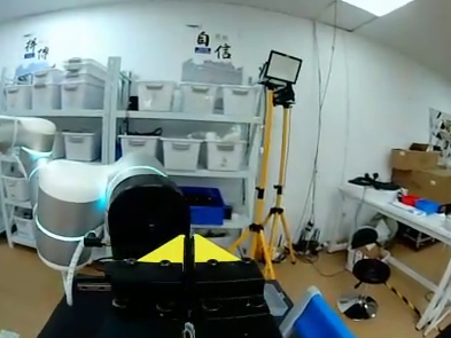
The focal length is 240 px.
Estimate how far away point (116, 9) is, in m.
2.208
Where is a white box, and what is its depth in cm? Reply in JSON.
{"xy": [179, 150], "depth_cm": 171.8}
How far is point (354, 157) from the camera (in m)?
2.425
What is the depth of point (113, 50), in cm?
224.2
